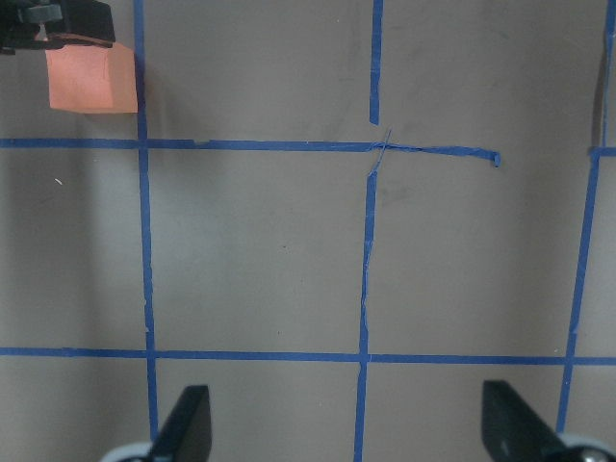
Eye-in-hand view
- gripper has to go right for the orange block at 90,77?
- no
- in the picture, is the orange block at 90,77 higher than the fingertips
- Yes.
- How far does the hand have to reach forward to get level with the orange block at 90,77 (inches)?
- Looking down the gripper's axis, the fingertips are behind the orange block at 90,77 by 10.2 in.
